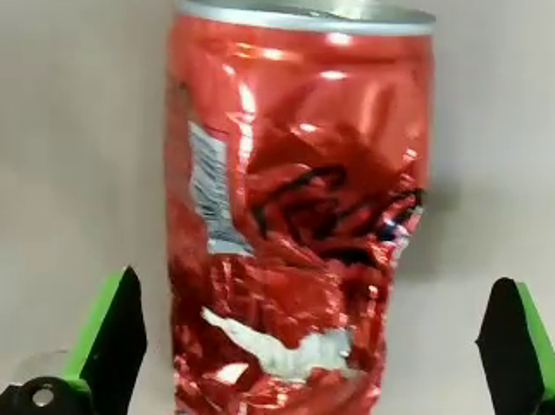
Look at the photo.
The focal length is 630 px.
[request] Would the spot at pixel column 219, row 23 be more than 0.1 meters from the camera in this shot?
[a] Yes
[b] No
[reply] a
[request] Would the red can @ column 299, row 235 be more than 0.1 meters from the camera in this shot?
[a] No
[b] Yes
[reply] b
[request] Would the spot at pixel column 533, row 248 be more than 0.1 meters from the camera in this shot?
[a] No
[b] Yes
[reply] b
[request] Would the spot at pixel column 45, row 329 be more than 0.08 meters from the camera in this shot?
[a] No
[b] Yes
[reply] b
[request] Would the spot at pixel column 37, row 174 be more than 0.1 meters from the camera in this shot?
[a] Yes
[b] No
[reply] a
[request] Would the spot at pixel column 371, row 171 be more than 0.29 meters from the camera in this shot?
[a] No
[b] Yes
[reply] a
